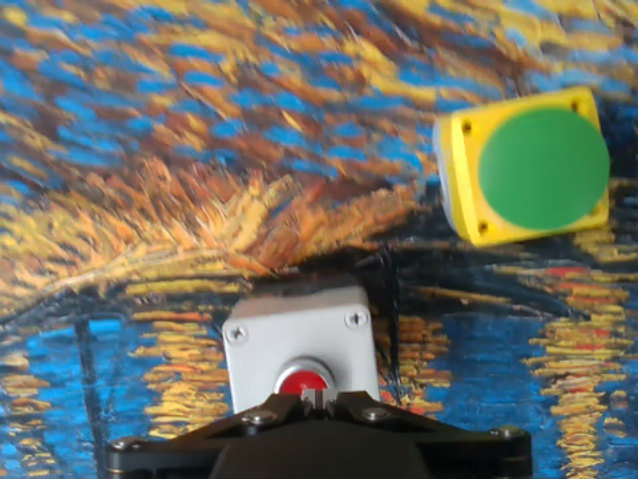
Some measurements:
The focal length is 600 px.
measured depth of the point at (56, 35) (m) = 0.364
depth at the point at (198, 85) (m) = 0.365
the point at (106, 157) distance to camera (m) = 0.373
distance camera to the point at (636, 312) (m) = 0.373
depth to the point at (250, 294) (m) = 0.380
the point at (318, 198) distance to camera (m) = 0.372
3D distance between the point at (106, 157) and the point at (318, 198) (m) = 0.132
